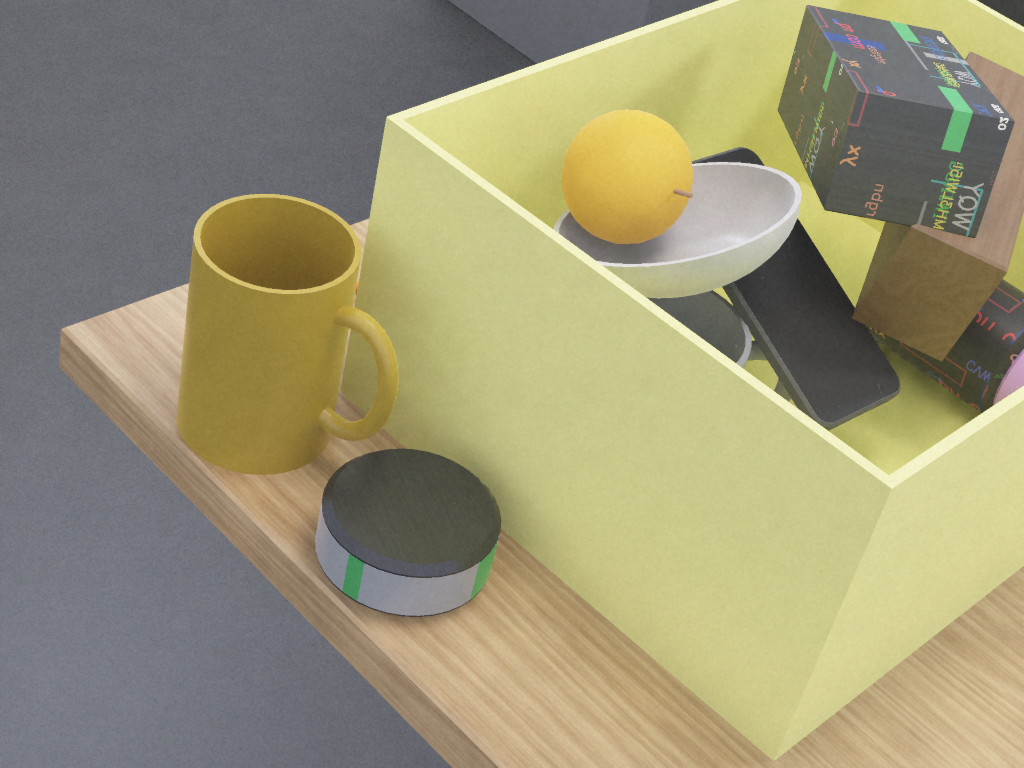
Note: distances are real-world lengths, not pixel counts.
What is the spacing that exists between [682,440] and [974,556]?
0.177 m

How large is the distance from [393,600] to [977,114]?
36.1 centimetres

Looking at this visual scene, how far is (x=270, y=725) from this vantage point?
171.2 cm

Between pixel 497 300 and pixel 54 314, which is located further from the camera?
pixel 54 314

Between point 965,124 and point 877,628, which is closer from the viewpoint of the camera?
point 877,628

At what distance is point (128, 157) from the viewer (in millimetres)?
2360

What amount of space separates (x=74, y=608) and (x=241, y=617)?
0.520 ft

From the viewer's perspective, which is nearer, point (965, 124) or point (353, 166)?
point (965, 124)

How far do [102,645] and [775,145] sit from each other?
2.934ft

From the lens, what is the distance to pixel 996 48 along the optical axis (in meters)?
1.081

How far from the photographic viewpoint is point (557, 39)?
8.787 feet

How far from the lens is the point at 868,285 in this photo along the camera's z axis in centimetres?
96.7

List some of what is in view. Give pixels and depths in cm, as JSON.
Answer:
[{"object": "mug", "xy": [274, 337], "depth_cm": 86.1}, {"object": "box", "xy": [892, 122], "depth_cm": 89.2}]

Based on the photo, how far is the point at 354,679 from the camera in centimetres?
177.3

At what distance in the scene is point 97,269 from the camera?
217.5 centimetres

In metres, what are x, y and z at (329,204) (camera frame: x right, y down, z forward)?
(-0.232, -0.228, 2.363)

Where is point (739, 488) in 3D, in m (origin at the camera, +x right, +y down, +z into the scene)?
(0.097, 0.044, 0.790)

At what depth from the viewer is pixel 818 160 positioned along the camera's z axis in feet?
3.077
